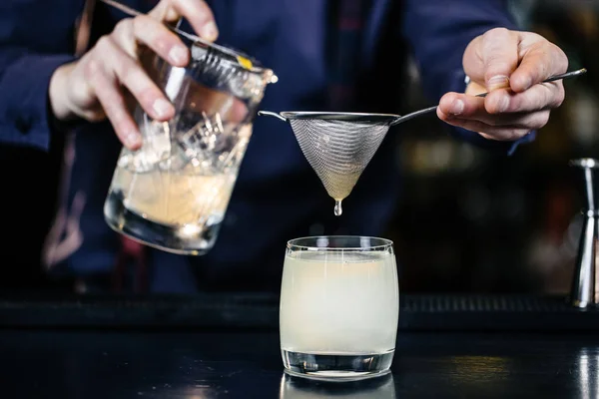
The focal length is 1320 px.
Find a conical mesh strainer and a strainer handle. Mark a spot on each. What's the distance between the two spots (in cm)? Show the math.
Conical mesh strainer: at (347, 140), depth ≈ 85.7 cm
Strainer handle: at (485, 94), depth ≈ 84.5 cm
Offset in the image plane ≈ 9.2 cm
Depth offset = 85.7 - 84.5 = 1.2 cm
Total distance = √(offset in the image plane² + depth offset²) = √(9.2² + 1.2²) = 9.3 cm
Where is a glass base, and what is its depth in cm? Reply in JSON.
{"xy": [159, 230], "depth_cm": 96.8}
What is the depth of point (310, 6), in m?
1.237
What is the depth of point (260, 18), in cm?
123.7
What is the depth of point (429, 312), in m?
0.945
